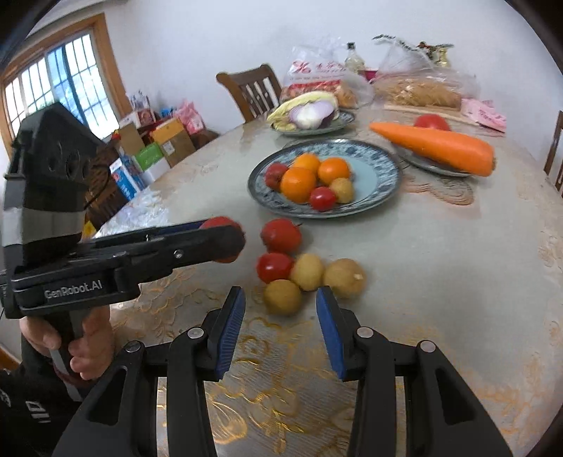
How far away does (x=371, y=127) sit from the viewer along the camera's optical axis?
10.59 inches

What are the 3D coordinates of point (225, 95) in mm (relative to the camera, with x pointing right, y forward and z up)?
(-427, 1331, 1050)

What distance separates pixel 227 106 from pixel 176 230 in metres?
1.627

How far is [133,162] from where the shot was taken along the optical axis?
1293 mm

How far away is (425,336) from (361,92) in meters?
0.614

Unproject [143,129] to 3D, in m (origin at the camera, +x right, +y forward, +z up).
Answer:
(-1.171, 1.393, 0.904)

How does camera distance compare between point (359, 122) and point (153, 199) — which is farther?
point (359, 122)

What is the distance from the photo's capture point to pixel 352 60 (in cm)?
59.6

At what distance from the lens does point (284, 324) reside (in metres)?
0.135

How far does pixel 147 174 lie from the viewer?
136.6 cm

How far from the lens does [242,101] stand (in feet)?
2.376

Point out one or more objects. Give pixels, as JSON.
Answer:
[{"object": "apple", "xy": [220, 223]}]

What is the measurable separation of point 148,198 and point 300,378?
38.5cm

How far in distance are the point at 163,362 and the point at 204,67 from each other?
1817 mm

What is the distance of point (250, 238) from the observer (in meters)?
0.202

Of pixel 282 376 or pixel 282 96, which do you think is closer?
pixel 282 376

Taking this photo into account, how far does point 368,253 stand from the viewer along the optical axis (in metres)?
0.160

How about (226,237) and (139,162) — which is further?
(139,162)
